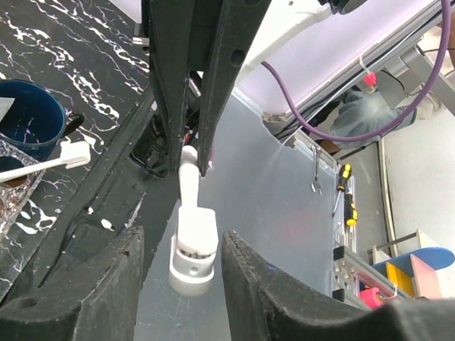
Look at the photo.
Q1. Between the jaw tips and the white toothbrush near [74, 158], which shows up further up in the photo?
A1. The white toothbrush near [74, 158].

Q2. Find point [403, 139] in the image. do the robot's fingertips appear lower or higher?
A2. Lower.

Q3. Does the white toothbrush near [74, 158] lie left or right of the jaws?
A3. Left.

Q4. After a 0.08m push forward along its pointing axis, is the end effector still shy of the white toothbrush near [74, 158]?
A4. Yes.

